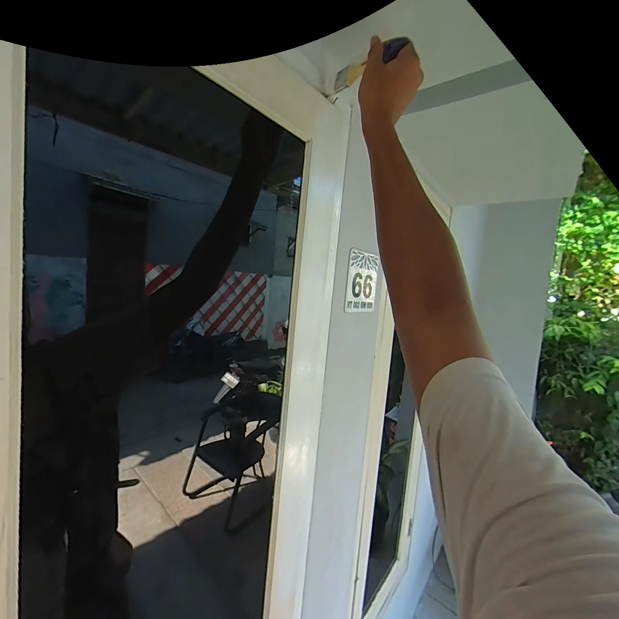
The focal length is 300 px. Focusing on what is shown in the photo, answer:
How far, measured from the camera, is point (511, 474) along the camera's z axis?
0.19 meters

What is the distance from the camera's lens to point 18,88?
0.25 m

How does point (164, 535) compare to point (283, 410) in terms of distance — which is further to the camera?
point (164, 535)

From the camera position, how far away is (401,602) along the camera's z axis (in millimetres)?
1566

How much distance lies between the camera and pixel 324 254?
1.930 ft

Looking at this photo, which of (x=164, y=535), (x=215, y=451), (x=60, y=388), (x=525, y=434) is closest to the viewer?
(x=525, y=434)

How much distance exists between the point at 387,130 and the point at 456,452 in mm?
389

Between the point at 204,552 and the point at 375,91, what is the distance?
8.398ft

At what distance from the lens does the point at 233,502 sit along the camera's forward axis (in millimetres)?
2188

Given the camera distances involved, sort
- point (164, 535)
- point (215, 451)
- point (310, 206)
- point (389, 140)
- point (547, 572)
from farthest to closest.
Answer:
point (215, 451) → point (164, 535) → point (310, 206) → point (389, 140) → point (547, 572)

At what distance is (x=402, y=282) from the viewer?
0.35 metres

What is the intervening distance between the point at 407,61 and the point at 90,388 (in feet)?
2.72

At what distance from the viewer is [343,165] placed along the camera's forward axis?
2.025ft

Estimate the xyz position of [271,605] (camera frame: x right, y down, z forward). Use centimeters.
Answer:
(-7.8, 60.1, 60.3)

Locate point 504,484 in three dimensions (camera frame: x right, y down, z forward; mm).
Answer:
(126, 113, 192)

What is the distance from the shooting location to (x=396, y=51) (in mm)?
415

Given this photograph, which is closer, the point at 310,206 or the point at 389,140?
the point at 389,140

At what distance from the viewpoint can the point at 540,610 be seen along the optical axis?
0.464 feet

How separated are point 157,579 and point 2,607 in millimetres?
1624

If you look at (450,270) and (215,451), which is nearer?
(450,270)

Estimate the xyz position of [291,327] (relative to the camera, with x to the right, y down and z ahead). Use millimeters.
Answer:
(-34, 34, 551)

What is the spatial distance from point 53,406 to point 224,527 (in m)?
2.02

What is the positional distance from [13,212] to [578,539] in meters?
0.46
